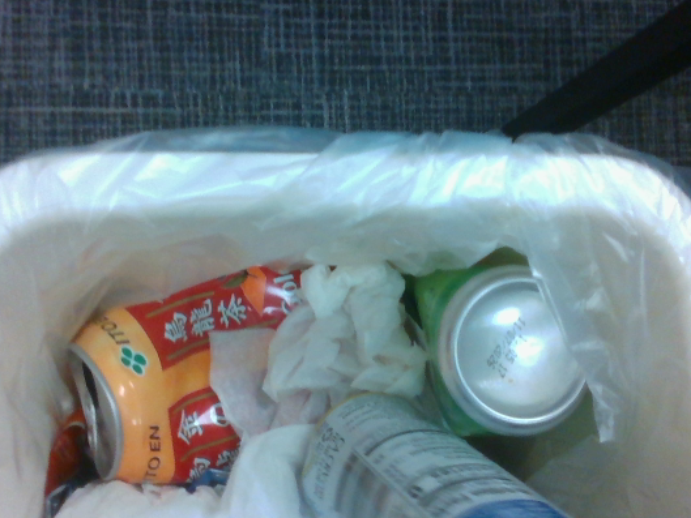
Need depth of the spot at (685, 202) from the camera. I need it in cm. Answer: 23.5cm
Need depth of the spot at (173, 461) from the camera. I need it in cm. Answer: 32.4cm
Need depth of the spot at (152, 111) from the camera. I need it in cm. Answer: 48.9cm
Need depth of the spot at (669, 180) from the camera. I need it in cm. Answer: 23.8cm
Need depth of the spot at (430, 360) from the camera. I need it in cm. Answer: 31.5cm
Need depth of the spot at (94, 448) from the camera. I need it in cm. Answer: 32.6cm
